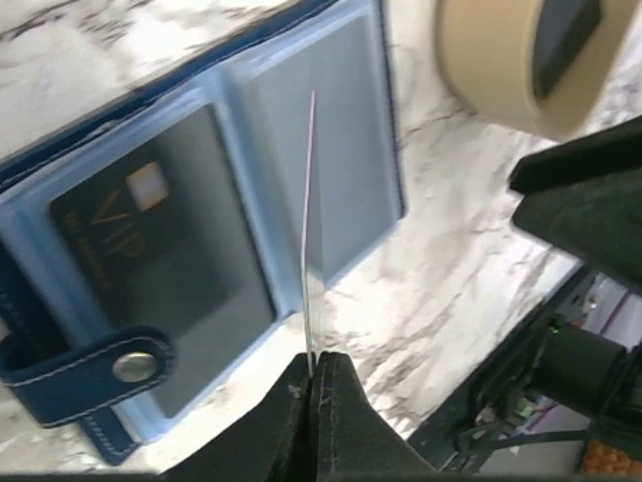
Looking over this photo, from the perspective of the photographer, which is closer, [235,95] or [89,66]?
[89,66]

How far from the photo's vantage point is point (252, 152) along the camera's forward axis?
0.187m

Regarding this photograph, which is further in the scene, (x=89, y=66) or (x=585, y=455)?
(x=585, y=455)

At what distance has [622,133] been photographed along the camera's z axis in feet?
0.713

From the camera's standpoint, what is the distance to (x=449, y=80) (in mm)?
265

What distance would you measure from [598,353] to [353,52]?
0.344 metres

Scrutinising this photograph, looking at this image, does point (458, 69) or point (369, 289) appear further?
point (369, 289)

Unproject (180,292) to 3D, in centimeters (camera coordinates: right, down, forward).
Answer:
(-4.1, 1.5, 18.4)

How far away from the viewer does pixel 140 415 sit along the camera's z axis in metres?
0.189

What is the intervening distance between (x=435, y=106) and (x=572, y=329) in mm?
278

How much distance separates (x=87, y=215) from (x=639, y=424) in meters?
0.393

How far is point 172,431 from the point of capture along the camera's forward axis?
0.712 feet

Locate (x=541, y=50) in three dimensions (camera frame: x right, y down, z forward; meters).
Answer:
(0.096, -0.083, 0.273)

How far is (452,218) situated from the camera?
1.049 feet

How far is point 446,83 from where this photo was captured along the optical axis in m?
0.273

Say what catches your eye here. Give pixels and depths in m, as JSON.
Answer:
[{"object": "dark grey card", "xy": [150, 245], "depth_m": 0.170}]

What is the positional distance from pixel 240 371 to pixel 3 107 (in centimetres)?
12.7

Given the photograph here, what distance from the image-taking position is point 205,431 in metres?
0.231
